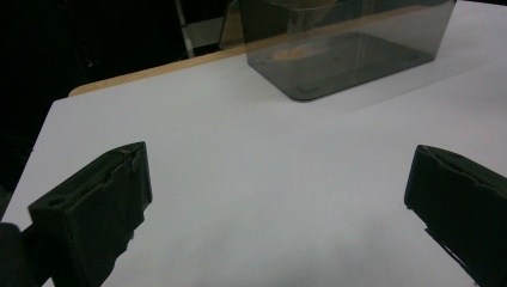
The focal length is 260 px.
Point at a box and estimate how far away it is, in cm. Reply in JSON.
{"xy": [327, 44], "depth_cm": 26.6}
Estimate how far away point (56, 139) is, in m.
0.29
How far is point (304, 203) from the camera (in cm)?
19.1
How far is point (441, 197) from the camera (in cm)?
7.2
